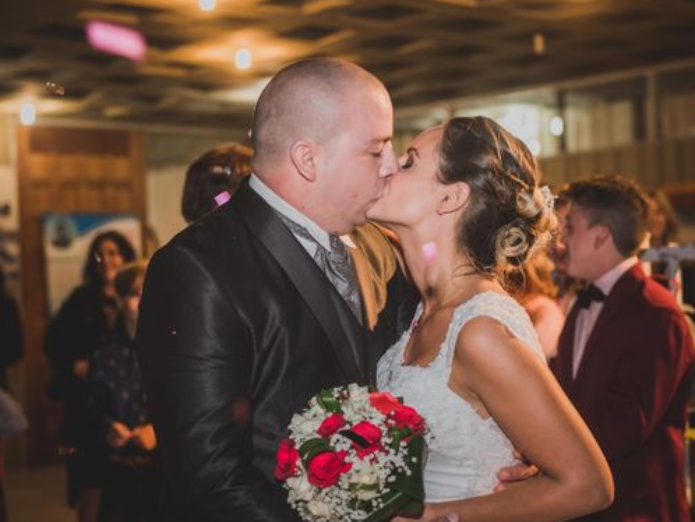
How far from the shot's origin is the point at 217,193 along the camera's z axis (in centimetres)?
333

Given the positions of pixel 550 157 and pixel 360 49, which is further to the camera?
pixel 550 157

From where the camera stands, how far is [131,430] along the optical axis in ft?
14.6

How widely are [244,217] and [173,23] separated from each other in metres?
6.60

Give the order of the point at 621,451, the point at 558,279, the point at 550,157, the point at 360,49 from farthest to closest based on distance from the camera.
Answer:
the point at 550,157, the point at 360,49, the point at 558,279, the point at 621,451

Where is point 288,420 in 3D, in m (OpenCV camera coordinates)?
(-0.12, 0.32, 2.04)

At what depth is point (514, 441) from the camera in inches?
83.4

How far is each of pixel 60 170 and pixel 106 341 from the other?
7793mm

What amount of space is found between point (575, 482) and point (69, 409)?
403 centimetres

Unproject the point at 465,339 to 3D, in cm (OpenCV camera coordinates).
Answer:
(25, 17, 218)

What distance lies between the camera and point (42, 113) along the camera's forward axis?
1201 cm

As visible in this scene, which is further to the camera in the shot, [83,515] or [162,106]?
[162,106]

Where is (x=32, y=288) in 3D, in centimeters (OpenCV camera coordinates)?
(-355, 31, 1158)

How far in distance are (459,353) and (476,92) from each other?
10477mm

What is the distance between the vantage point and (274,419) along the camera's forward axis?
203cm

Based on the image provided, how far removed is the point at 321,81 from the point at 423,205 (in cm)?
43

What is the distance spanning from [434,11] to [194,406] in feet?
22.6

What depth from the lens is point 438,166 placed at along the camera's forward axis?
2397mm

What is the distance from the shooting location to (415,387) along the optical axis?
89.0 inches

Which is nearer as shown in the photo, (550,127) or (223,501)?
(223,501)

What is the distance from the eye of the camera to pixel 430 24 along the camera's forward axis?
873cm

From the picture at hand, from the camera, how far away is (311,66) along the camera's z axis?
2.16m

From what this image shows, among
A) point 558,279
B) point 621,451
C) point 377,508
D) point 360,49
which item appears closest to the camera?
point 377,508
